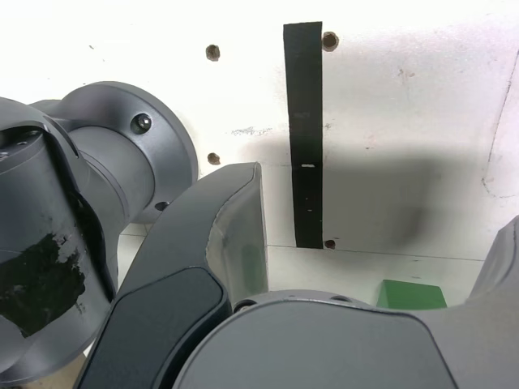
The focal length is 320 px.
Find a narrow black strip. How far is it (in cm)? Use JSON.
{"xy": [303, 60], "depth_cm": 16.9}
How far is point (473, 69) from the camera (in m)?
0.155
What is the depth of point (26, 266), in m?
0.126
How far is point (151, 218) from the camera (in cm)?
23.4
